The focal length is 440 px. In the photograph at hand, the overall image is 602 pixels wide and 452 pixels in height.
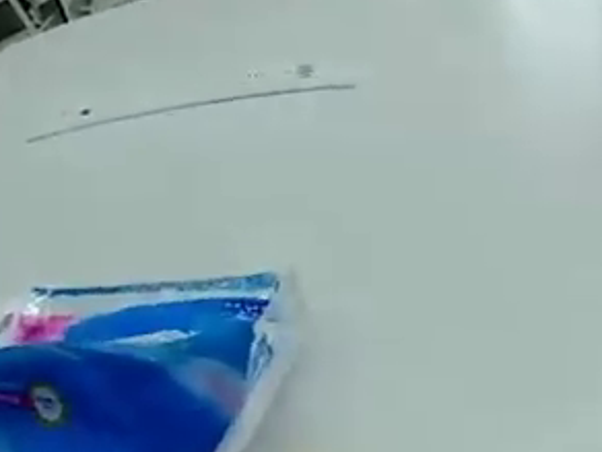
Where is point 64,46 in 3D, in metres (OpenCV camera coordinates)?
(-0.377, -0.319, 0.617)

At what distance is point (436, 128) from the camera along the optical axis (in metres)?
0.27

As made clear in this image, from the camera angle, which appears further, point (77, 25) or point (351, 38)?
point (77, 25)

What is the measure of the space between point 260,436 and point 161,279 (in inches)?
3.60

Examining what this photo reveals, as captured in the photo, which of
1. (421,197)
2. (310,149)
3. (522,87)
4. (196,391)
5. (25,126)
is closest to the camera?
(196,391)

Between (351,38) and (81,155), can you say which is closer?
(81,155)

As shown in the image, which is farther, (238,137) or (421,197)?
(238,137)

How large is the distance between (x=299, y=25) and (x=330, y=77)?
0.16 m

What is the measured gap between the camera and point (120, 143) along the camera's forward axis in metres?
0.30

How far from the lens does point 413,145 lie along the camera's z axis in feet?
0.83

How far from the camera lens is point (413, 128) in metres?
0.27

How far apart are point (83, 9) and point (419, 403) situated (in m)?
2.86

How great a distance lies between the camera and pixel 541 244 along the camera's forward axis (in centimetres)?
18.8

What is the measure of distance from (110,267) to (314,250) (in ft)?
0.34

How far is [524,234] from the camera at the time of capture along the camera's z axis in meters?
0.19

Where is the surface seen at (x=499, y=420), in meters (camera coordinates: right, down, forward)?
(0.074, 0.063, 0.131)

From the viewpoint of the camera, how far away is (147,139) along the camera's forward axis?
298 millimetres

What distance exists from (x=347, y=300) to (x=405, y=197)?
0.07 meters

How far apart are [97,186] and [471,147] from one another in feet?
0.77

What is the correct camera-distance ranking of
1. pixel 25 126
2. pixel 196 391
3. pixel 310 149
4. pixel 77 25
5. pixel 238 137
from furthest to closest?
pixel 77 25 > pixel 25 126 > pixel 238 137 > pixel 310 149 > pixel 196 391

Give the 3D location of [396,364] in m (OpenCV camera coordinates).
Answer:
(0.037, 0.049, 0.152)

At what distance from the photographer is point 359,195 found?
22.4 centimetres

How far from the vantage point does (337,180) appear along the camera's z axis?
0.771ft
